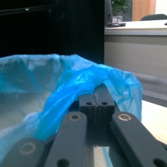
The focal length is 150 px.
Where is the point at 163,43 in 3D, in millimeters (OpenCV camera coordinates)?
(767, -387, 1486)

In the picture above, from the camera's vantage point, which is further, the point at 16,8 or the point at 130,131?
the point at 16,8

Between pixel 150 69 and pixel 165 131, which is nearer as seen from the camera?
pixel 165 131

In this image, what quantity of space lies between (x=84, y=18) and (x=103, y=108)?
5.322 ft

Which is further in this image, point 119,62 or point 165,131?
point 119,62

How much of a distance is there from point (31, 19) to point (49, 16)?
228mm

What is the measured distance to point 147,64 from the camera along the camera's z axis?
1.677 meters

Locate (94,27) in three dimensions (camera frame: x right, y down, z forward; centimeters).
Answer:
(10.4, -54.6, 147.6)

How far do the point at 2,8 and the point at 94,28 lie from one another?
0.830 meters

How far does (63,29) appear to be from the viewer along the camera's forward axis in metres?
1.754

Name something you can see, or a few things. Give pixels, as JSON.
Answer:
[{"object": "film", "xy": [17, 80]}]

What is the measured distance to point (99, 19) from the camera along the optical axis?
1.392 m

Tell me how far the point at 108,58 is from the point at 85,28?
54.6 centimetres

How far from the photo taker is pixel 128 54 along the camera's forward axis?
5.822 ft

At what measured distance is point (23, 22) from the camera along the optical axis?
1.399m

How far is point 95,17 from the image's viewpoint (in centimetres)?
141.4

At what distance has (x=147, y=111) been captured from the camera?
517 mm

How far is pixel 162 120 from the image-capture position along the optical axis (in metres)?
0.474
